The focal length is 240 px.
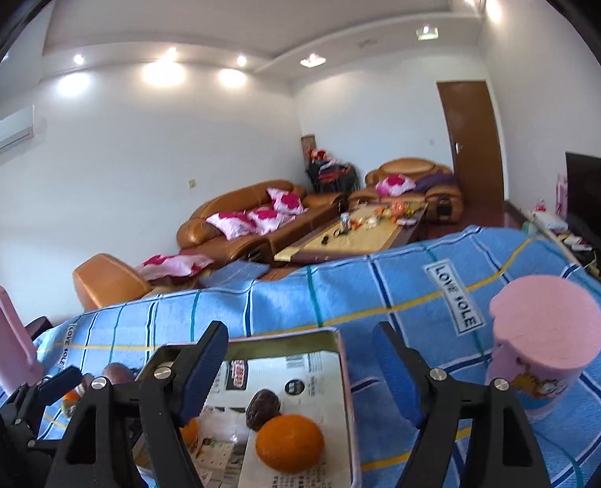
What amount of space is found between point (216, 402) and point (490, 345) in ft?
0.910

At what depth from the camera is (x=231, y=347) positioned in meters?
0.221

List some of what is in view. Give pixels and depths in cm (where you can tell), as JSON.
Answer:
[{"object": "pink cup", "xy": [546, 343]}, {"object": "dark date-like fruit", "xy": [263, 408], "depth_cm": 15.0}]

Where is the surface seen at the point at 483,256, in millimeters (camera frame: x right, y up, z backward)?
(232, -11, -240)

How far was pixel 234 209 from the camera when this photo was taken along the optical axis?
262.4 centimetres

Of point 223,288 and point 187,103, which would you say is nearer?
point 223,288

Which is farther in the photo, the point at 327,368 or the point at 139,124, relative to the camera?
the point at 139,124

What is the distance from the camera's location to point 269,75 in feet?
11.543

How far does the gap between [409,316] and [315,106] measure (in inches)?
181.37

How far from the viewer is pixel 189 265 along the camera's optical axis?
1359mm

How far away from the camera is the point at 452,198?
96.36 inches

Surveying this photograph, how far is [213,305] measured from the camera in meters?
0.280

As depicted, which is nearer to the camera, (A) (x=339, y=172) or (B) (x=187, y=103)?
(B) (x=187, y=103)

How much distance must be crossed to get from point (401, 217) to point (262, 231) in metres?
1.309

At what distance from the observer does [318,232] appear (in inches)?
71.61

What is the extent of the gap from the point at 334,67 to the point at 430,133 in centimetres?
206.7

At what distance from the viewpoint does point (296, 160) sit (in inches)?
161.28

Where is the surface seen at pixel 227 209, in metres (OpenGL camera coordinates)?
(-0.802, 0.395, -2.571)
